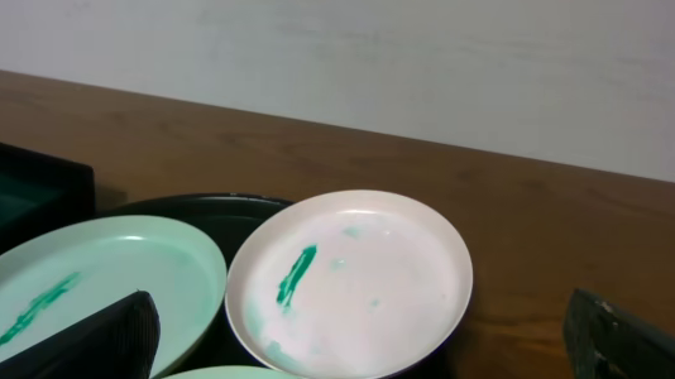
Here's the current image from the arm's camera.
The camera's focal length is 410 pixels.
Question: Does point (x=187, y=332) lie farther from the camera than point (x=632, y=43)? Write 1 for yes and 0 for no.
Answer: 0

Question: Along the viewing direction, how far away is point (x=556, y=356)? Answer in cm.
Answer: Point (x=556, y=356) sits about 29.8 cm away.

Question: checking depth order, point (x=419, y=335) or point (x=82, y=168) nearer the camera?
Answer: That's point (x=419, y=335).

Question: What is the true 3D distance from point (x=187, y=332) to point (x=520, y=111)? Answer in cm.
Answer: Around 48.6 cm, point to point.

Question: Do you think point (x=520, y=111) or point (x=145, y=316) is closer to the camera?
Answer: It's point (x=145, y=316).

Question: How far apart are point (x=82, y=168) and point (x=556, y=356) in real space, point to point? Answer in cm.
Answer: Roughly 45.1 cm in a straight line.

